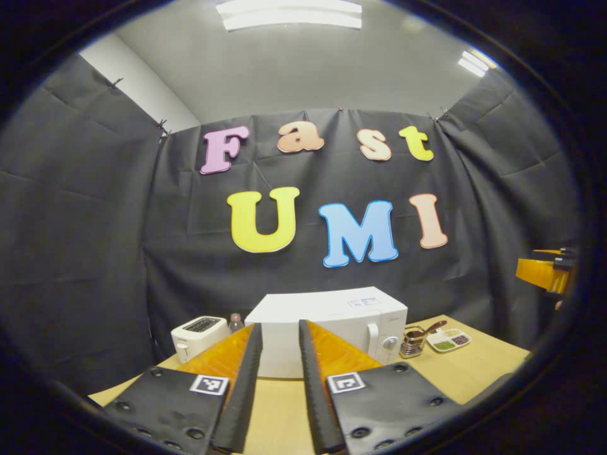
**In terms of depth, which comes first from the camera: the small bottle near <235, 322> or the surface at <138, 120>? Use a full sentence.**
Comparing the small bottle near <235, 322> with the surface at <138, 120>, the nearer to the camera is the small bottle near <235, 322>.

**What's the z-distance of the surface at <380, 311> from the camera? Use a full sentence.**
From the lens, the surface at <380, 311> is about 17.9 inches away.

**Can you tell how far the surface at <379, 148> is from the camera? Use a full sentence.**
Seen from the camera, the surface at <379, 148> lies at a depth of 41.2 inches.

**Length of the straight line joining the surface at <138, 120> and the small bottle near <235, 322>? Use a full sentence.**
distance from the surface at <138, 120> to the small bottle near <235, 322> is roughly 56.3 inches

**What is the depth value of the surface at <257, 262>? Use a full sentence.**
From where the picture was taken, the surface at <257, 262> is about 34.8 inches away.

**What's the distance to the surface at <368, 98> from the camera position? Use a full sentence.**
The range from the camera to the surface at <368, 98> is 77.3 inches.

